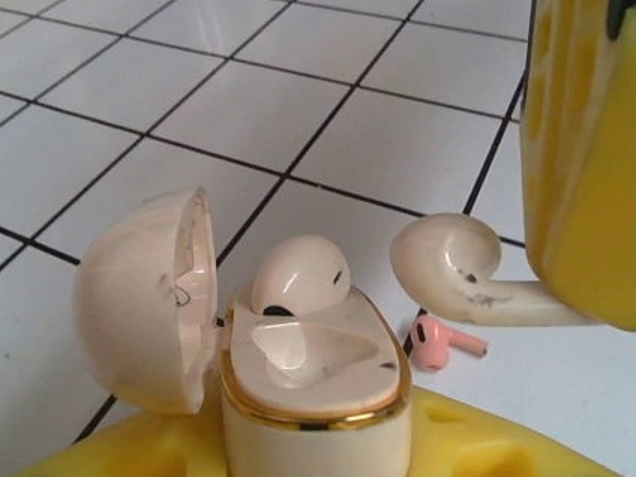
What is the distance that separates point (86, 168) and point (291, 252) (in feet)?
0.955

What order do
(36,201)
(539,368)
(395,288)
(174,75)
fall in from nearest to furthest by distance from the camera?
1. (539,368)
2. (395,288)
3. (36,201)
4. (174,75)

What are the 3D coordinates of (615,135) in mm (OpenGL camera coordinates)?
(30, 11, -61)

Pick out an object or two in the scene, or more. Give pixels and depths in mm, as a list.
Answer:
- pink earbud (443, 344): 244 mm
- table (270, 36): 446 mm
- cream charging case (308, 404): 61 mm

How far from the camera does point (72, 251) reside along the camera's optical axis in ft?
0.987

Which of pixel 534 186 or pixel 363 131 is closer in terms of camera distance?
pixel 534 186

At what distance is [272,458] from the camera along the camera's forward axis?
0.061 metres

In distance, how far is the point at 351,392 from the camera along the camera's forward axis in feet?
0.206

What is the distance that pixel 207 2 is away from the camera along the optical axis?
0.493m

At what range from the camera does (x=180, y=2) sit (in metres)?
0.496

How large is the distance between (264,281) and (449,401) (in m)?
0.030

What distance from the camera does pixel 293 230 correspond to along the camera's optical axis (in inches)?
12.00

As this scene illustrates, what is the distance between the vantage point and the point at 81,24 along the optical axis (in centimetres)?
47.5

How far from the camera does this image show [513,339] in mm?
255

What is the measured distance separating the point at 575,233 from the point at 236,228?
24.7 cm

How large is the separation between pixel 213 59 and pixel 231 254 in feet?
0.639

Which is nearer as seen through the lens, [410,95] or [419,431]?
[419,431]

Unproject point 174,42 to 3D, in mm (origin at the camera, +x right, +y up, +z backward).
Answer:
(-111, 152, -448)
